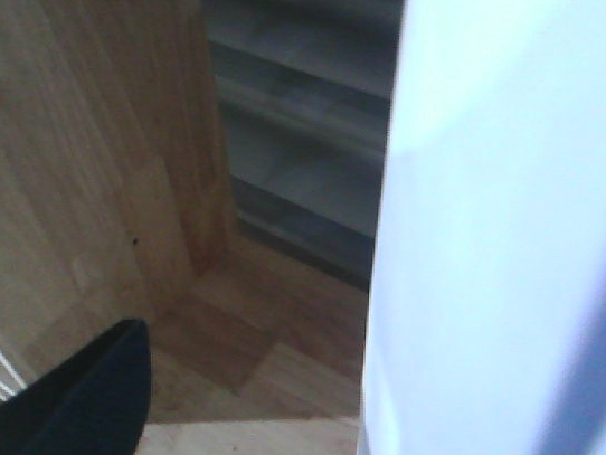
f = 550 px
Depth of the paper located at (500, 249) from the viewer in cm? Answer in JSON.
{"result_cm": 7.3}
Quick one: depth of the point at (281, 45) in cm? Answer in JSON.
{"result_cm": 52.9}
From the camera's viewpoint, is the point at (119, 386) closer in than the point at (290, 325)? Answer in JSON.
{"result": true}
